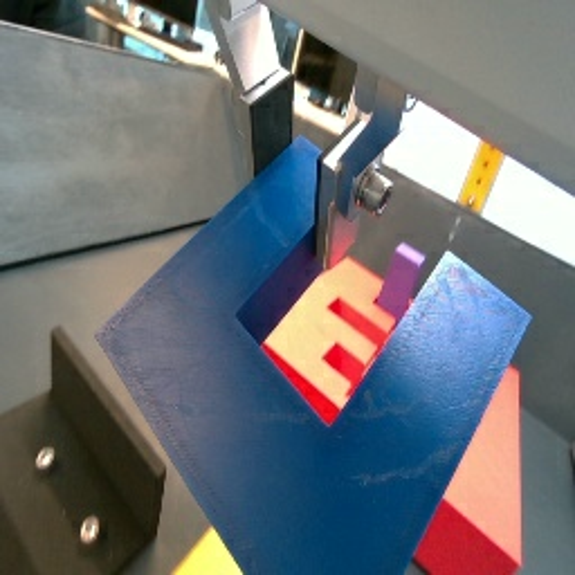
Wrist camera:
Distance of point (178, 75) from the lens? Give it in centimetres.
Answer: approx. 58.2 centimetres
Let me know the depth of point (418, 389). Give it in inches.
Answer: approx. 5.7 inches
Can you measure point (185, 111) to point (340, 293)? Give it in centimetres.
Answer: approx. 35.8 centimetres
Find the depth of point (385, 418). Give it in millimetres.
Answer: approx. 140 millimetres
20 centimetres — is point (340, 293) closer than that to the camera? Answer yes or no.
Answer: no
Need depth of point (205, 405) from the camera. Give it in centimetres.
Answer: approx. 14.4 centimetres
